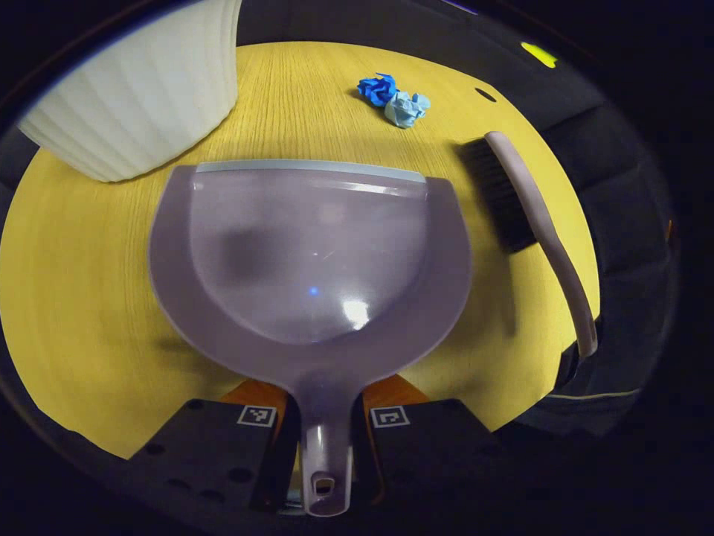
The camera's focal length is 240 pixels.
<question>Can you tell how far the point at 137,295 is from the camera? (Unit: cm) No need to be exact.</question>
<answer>roughly 12 centimetres</answer>
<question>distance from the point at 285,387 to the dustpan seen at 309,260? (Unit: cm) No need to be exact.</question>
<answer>roughly 9 centimetres</answer>
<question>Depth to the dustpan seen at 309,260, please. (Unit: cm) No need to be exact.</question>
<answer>roughly 15 centimetres</answer>
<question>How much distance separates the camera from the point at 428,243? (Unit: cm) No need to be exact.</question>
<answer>roughly 17 centimetres</answer>
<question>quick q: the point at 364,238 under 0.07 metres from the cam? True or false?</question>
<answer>false</answer>
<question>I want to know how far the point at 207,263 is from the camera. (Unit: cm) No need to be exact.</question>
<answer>roughly 13 centimetres</answer>
